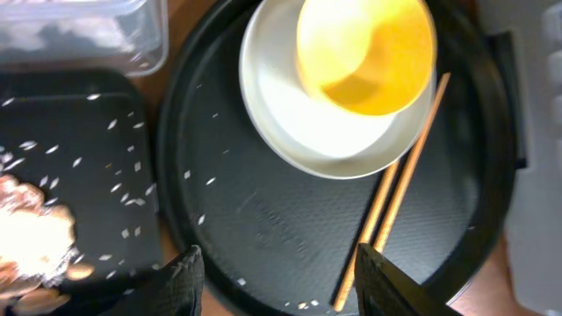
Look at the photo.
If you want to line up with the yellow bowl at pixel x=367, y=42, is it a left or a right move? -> right
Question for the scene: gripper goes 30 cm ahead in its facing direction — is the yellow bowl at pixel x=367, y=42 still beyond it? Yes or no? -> No.
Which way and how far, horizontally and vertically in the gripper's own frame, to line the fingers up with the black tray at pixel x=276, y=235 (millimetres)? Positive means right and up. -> [-4, -110]
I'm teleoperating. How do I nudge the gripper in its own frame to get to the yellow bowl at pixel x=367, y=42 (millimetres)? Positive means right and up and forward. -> [84, 52, 228]
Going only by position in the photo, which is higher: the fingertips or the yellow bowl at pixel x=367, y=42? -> The yellow bowl at pixel x=367, y=42.
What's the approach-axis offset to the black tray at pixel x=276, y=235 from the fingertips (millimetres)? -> 137
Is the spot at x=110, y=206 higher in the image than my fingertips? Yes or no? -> Yes.
